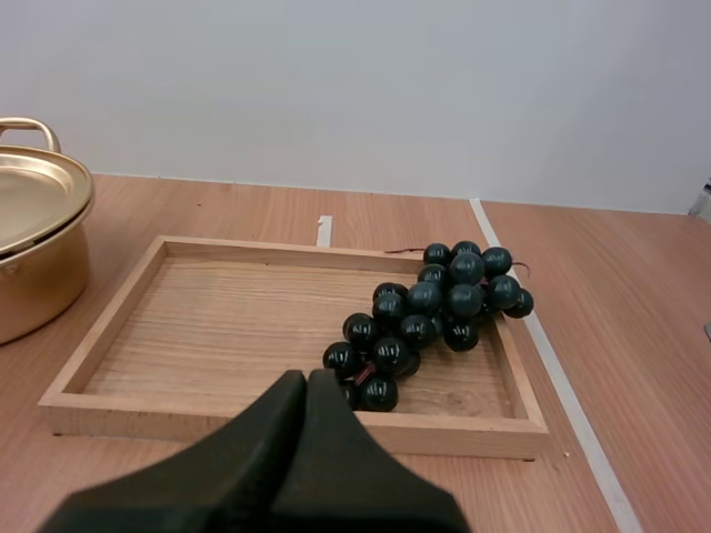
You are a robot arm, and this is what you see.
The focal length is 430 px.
[request] What is the distance between the camera and the spot at pixel (691, 408)?
[A] 841 millimetres
[B] 1482 millimetres
[C] 271 millimetres
[D] 477 millimetres
[reply] [C]
[request] Give me the depth of the spot at pixel (436, 218).
[A] 986 millimetres
[B] 204 millimetres
[C] 449 millimetres
[D] 2166 millimetres
[reply] [C]
[request] Quick one: the spot at pixel (632, 227) or the spot at pixel (549, 290), which is farther out from the camera?
[A] the spot at pixel (549, 290)
[B] the spot at pixel (632, 227)
[reply] [B]
[request] Of the spot at pixel (264, 166) and the spot at pixel (29, 424), which is a longer way from the camera?
[A] the spot at pixel (29, 424)
[B] the spot at pixel (264, 166)
[reply] [B]
[request] Can you tell how far the spot at pixel (184, 178) is from the camera?
[A] 253 millimetres
[B] 477 millimetres
[reply] [B]
[request] How far off is the spot at pixel (436, 218) from the spot at pixel (691, 408)?
[A] 262 millimetres
[B] 45 millimetres
[C] 146 millimetres
[D] 81 millimetres
[reply] [A]
